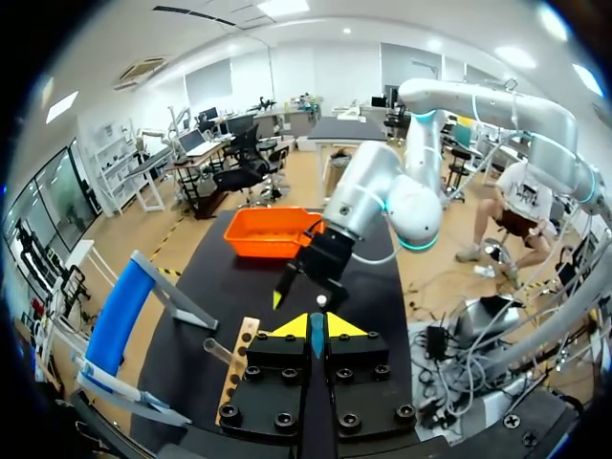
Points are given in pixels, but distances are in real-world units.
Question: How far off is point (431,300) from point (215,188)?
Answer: 9.0 ft

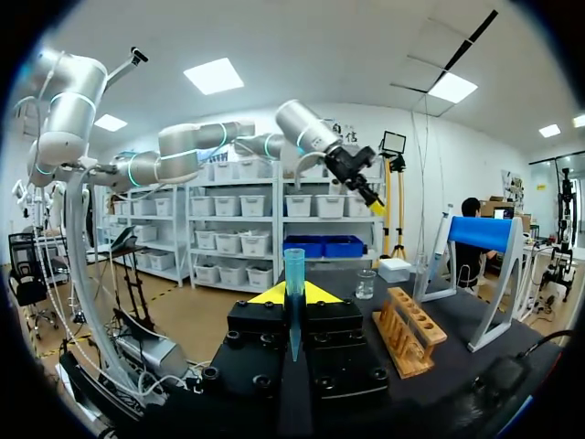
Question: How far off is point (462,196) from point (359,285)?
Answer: 10.3 ft

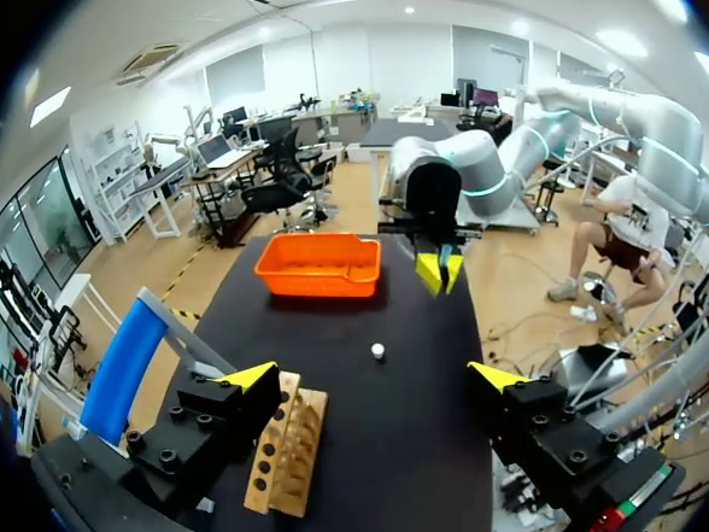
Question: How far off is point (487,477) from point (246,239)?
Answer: 8.1 ft

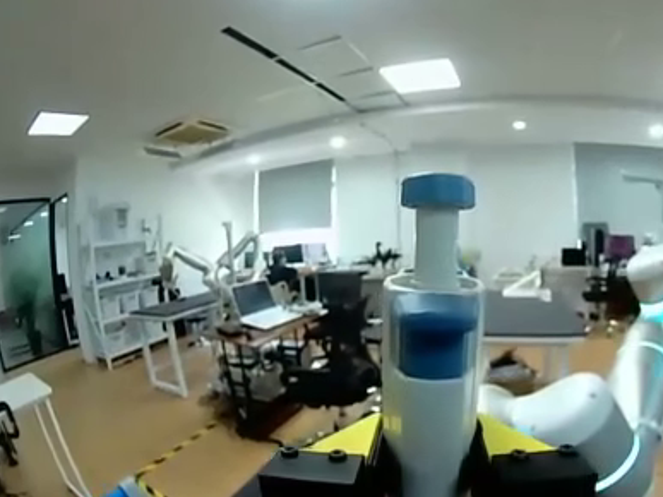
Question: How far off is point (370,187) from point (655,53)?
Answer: 14.0 ft

